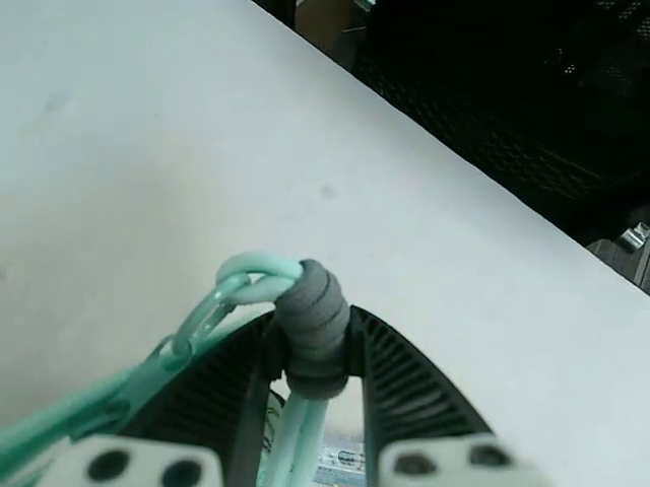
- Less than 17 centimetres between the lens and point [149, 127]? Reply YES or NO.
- NO
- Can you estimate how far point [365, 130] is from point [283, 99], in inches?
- Approx. 2.9 inches
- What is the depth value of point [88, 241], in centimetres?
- Approx. 31.0 centimetres
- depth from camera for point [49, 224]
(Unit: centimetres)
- Approx. 30.8 centimetres
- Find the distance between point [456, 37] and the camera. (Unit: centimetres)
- Approx. 44.1 centimetres
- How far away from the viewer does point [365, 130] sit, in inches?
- Approx. 15.6 inches
